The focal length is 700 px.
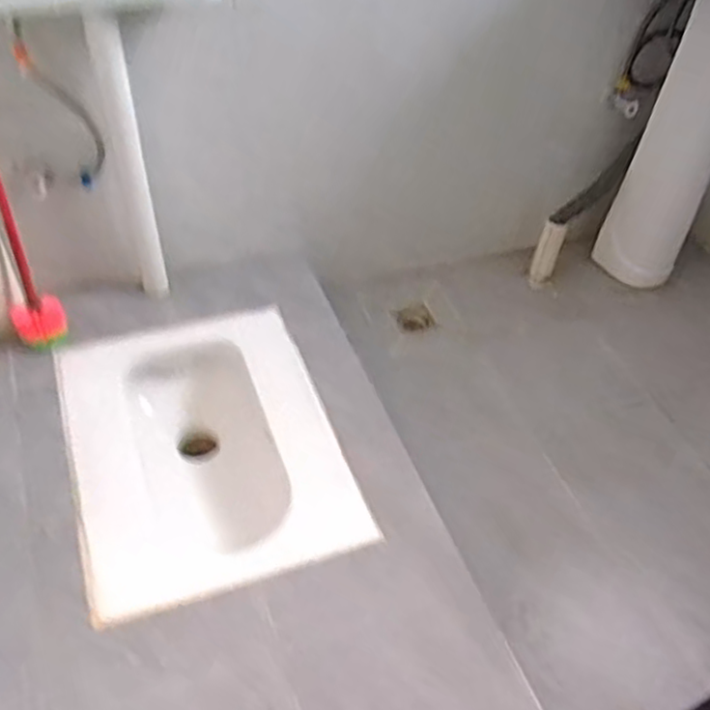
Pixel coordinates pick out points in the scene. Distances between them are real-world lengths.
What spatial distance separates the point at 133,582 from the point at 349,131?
116.1 centimetres

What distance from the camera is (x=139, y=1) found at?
3.689ft

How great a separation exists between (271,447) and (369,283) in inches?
24.37

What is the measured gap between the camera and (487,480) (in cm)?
125.0

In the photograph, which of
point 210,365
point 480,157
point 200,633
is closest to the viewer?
point 200,633

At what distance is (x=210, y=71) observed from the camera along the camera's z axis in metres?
1.492

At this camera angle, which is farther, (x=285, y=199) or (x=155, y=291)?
(x=285, y=199)

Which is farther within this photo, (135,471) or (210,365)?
(210,365)

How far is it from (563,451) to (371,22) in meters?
1.005

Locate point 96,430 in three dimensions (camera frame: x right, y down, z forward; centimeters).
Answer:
(-45.0, 13.4, 121.4)

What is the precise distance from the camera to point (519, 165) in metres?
1.853

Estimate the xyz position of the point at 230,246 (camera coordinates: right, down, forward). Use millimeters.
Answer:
(-273, -232, 1562)

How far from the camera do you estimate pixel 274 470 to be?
45.40 inches

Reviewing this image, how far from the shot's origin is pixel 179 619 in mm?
944

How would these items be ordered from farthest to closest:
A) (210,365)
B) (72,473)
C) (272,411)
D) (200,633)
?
(210,365)
(272,411)
(72,473)
(200,633)

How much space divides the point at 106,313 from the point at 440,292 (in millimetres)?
774

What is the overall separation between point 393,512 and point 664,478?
614 millimetres

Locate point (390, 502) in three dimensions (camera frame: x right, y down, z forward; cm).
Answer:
(5.7, 24.0, 111.1)

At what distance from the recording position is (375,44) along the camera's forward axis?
1618mm

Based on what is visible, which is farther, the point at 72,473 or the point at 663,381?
the point at 663,381

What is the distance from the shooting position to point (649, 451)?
4.612ft

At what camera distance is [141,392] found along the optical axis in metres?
1.356

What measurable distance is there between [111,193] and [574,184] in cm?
117.2
